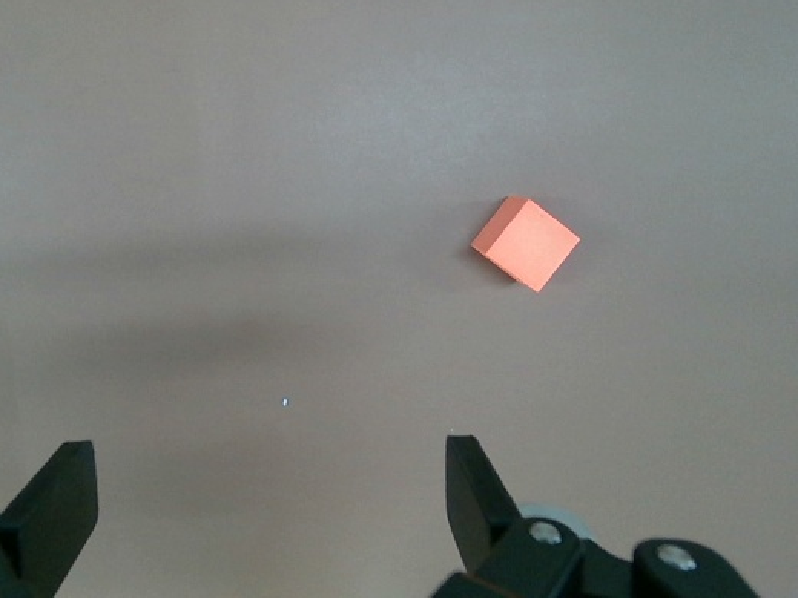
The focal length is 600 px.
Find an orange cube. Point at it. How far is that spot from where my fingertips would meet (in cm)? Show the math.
Where the fingertips would meet: at (271, 448), depth ~ 16.4 cm
Orange cube: at (524, 238), depth ~ 52.8 cm
Forward = object depth - fingertip depth = 52.8 - 16.4 = 36.4 cm
Right of the fingertips ~ 20.1 cm
Down from the fingertips ~ -5.4 cm
Straight-line distance = sqrt(forward**2 + right**2 + down**2) = sqrt(36.4**2 + 20.1**2 + (-5.4)**2) = 41.9 cm
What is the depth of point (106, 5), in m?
0.573
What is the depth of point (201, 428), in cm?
61.3
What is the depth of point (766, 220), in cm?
57.2
